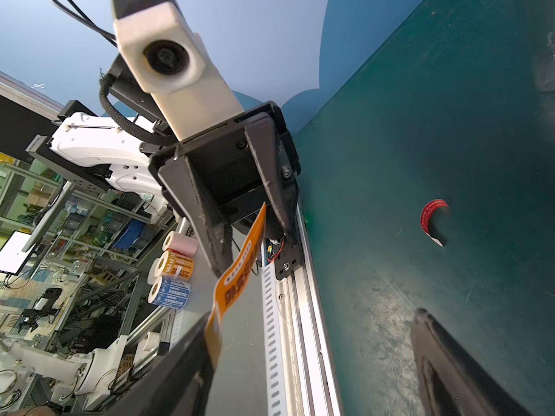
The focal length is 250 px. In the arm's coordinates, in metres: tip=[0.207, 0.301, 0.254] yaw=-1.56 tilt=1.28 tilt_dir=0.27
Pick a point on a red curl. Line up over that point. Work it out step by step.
Red curl: at (425, 214)
Going straight down, the gripper lands at: (486, 384)
Error right in the image ≈ -0.001 m
Error up in the image ≈ 0.173 m
Image right, in the arm's axes = (cos(yaw), sin(yaw)) = (cos(-1.56), sin(-1.56)) = (0.011, -1.000)
Image up, in the arm's axes = (-sin(yaw), cos(yaw)) = (1.000, 0.011)
Move = error right * image right + error up * image up = -0.001 * (0.011, -1.000) + 0.173 * (1.000, 0.011) = (0.173, 0.003) m
New position = tip + move = (0.207, 0.301) + (0.173, 0.003) = (0.380, 0.304) m
Length of the move = sqrt(0.173^2 + 0.003^2) = 0.173 m
Lined up already (within 0.02 m)? 0.173 >= 0.02, so no
